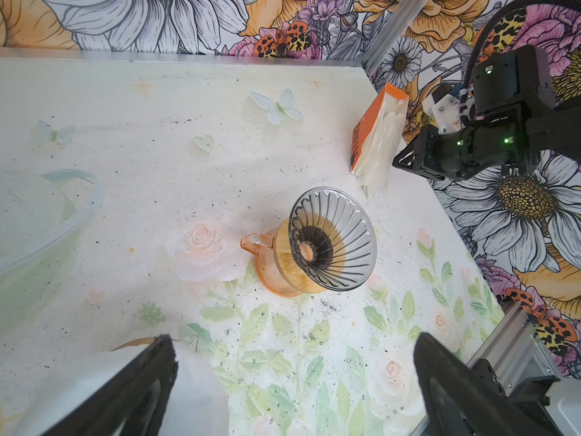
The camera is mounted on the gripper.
closer to viewer the spot at pixel 36,294 vs the spot at pixel 139,129: The spot at pixel 36,294.
depth at the spot at pixel 560,233: 498 mm.
distance camera to the spot at pixel 59,237: 307 mm.
dist the spot at pixel 560,233 to the spot at pixel 59,237: 867 mm.
depth of the spot at pixel 118,411: 67 mm.
